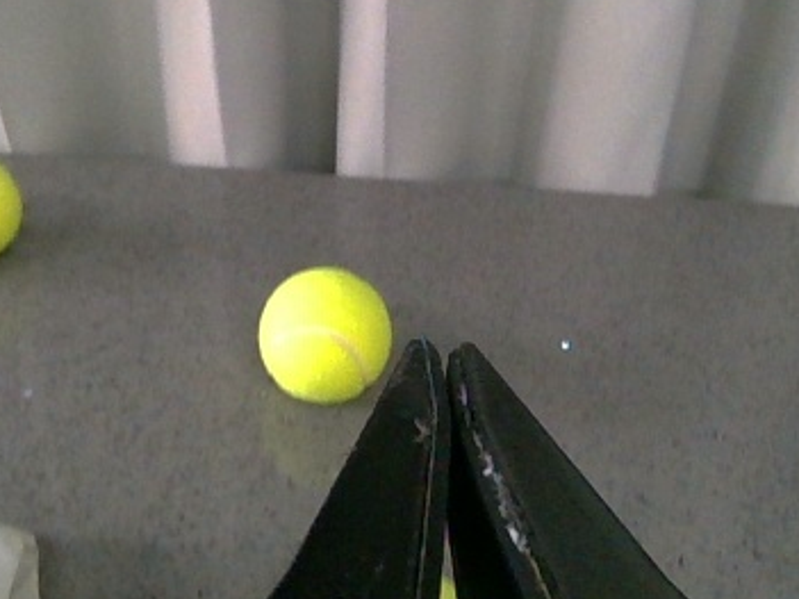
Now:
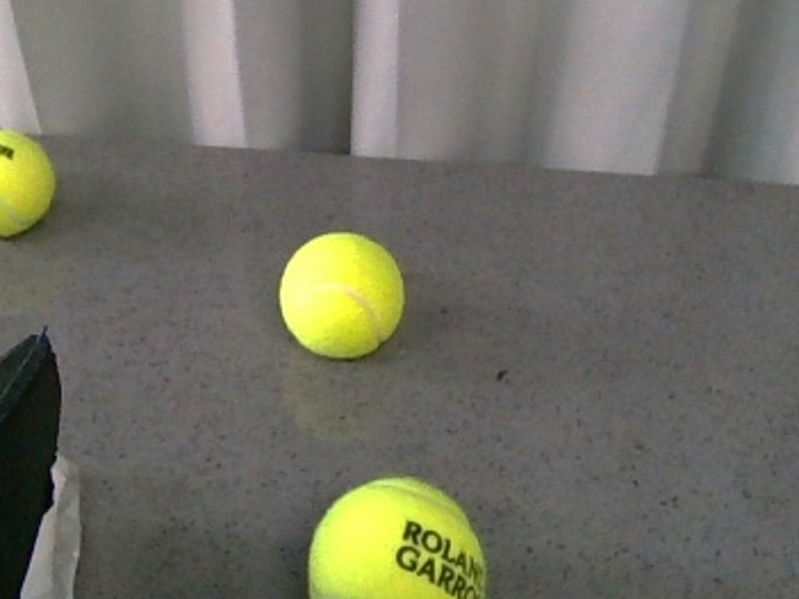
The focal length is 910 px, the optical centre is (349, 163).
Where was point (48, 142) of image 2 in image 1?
[17, 162]
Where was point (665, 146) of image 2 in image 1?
[664, 166]
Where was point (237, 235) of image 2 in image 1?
[216, 264]
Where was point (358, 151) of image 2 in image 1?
[343, 170]
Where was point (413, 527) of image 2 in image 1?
out of view
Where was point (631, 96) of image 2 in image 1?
[629, 114]
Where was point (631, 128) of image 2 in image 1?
[629, 147]
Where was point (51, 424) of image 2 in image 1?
on the gripper
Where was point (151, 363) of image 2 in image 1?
[121, 408]
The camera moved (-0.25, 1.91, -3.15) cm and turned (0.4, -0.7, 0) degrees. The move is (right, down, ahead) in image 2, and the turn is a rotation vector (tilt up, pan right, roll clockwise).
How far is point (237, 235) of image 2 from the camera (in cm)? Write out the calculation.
Same point in image 1: (216, 264)
Lens distortion: small
Corrected for the turn = (216, 264) rotated by (-0.4, 0.7, 0) degrees = (227, 270)
Disparity in y = 270 - 235 = 35 px
Pixels from centre = 270 - 163 = 107 px
Depth = (focal length × move down - pixels from centre × move ahead) / disparity = (910 × 1.91 - 107 × (-3.15)) / 35 = (1738.1 - (-337.05)) / 35 = 2075.15 / 35 = 59.3 cm
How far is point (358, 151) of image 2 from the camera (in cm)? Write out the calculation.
Same point in image 1: (343, 170)
Lens distortion: small
Corrected for the turn = (343, 170) rotated by (-0.4, 0.7, 0) degrees = (354, 176)
Disparity in y = 176 - 151 = 25 px
Pixels from centre = 176 - 163 = 13 px
Depth = (focal length × move down - pixels from centre × move ahead) / disparity = (910 × 1.91 - 13 × (-3.15)) / 25 = (1738.1 - (-40.95)) / 25 = 1779.05 / 25 = 71.2 cm
